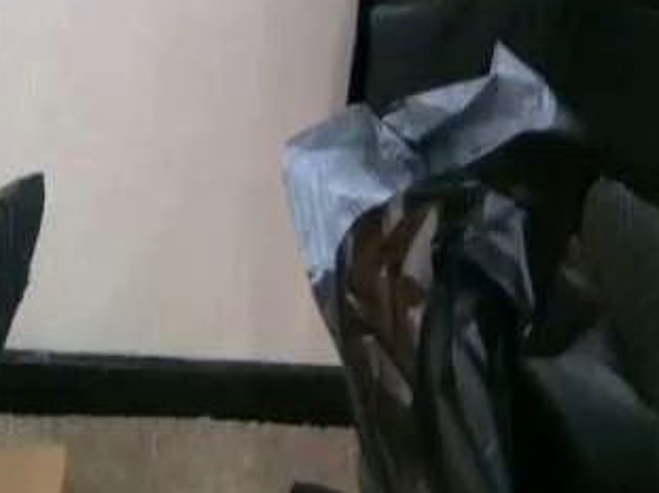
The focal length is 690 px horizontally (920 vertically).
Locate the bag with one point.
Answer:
[431, 216]

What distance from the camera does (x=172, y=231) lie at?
1.766ft

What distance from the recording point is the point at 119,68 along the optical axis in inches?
18.58

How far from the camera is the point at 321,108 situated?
51.5 cm

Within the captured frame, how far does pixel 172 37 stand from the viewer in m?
0.47

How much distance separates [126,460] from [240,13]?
0.30 meters

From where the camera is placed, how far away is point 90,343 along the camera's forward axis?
1.875ft

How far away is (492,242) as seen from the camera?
0.34m

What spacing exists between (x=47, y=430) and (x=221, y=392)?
0.15 m

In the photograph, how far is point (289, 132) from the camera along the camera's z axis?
0.52 metres

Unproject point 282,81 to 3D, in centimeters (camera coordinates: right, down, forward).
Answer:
(-3.3, -9.1, 49.9)

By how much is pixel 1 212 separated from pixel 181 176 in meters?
0.42

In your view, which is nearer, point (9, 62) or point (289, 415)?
point (9, 62)

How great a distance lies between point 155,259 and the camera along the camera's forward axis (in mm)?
546

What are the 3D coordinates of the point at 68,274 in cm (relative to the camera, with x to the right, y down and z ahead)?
(-21.0, 1.7, 53.8)

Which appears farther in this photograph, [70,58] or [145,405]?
[145,405]

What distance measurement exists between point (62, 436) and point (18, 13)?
0.922 ft
